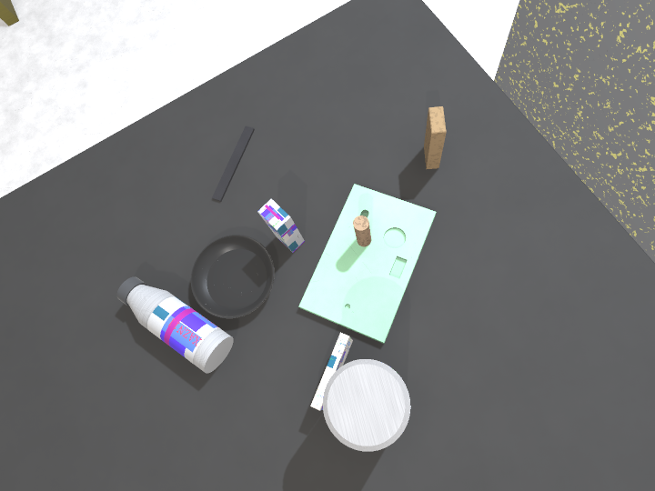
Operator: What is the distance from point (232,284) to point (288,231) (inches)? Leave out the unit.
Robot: 3.9
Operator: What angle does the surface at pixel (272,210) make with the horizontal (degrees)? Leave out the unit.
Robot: 0
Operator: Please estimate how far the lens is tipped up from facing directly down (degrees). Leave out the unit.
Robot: 19
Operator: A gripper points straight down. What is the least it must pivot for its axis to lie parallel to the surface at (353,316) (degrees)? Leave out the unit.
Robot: 90
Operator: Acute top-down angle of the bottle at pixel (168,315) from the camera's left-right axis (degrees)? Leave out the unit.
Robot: 33
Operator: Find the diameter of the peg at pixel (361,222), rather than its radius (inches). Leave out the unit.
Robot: 0.6
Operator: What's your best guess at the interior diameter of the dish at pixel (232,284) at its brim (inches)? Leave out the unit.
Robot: 3.6
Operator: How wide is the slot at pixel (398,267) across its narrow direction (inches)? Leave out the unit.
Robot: 0.5
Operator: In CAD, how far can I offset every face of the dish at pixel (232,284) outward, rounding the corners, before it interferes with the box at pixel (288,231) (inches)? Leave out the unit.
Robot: 0.7
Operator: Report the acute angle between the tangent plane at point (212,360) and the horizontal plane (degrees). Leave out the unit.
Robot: 89
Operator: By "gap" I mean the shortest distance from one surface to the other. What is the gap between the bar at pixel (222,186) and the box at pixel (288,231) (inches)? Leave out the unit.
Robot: 3.3
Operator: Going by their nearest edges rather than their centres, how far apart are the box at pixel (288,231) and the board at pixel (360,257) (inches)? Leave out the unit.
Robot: 1.1
